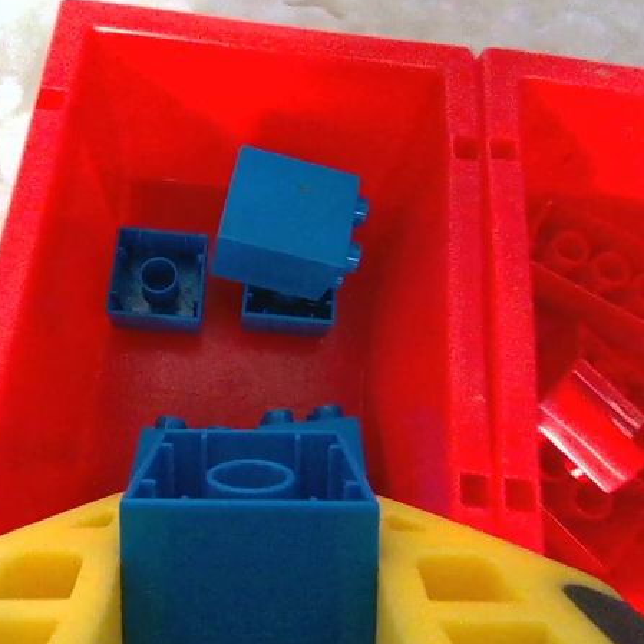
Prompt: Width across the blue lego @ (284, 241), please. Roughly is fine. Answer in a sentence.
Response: The width of the blue lego @ (284, 241) is 0.04 m.

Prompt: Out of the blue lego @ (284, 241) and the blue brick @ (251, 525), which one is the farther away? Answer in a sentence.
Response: Comparing how far the blue lego @ (284, 241) and the blue brick @ (251, 525) are from the camera, the farther is the blue lego.

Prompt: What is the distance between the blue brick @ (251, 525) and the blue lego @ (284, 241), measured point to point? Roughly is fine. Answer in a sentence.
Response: The distance separating the blue brick @ (251, 525) and the blue lego @ (284, 241) is roughly 0.11 m.

